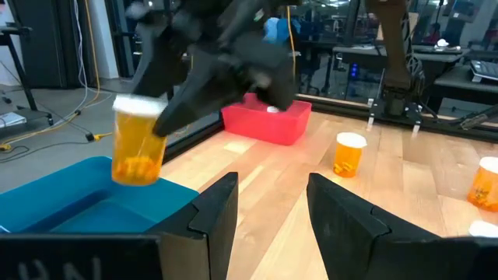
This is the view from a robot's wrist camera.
(1) From the wrist camera, does the white cap at (350,139) show up left or right of the gripper?
Solution: right
(2) Along the gripper's pointing direction, would the white cap at (350,139) lie beyond a 50 cm advance? Answer yes or no.
Solution: no
